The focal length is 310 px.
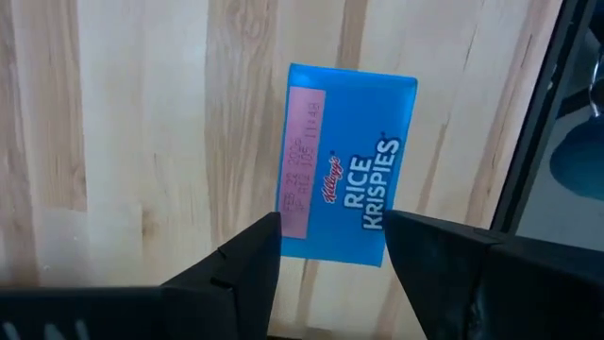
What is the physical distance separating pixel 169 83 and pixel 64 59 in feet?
0.234

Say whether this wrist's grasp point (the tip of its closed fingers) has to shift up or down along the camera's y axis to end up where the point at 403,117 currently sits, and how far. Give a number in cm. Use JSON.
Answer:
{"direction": "up", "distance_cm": 3.7}

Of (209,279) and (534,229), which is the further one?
(534,229)

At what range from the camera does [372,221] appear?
0.355 feet

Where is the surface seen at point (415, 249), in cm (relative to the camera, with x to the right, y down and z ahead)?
(3.0, 2.1, 8.3)

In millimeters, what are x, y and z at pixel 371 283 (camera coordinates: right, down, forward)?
(57, 96, 262)

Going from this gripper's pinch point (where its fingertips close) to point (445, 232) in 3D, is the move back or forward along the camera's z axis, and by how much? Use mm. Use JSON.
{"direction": "back", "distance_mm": 35}

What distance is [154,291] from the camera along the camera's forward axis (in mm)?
35

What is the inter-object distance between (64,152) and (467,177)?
0.306m

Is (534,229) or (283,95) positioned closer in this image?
(283,95)

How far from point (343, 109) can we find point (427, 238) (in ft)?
0.152

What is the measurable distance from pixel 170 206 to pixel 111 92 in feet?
0.302

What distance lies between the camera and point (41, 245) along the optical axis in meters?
0.244

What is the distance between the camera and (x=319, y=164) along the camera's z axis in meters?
0.103

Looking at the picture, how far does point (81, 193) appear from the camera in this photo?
0.764ft

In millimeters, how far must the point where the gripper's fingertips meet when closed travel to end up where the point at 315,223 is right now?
6

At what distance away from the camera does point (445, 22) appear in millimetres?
204

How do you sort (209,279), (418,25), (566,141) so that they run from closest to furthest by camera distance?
1. (209,279)
2. (418,25)
3. (566,141)

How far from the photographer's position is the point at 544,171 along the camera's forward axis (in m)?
0.237

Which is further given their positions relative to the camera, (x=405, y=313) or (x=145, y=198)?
(x=405, y=313)

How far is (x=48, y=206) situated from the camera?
235 mm

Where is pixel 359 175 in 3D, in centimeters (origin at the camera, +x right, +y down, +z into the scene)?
(1.8, 0.1, 10.4)

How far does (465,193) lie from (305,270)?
0.144 meters

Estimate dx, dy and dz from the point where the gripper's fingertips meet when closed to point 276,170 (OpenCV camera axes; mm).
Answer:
(-32, -21, 122)

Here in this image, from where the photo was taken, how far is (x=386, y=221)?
0.341 ft

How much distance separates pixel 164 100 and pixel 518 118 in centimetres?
25.8

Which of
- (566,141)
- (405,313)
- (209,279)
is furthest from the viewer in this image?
(405,313)
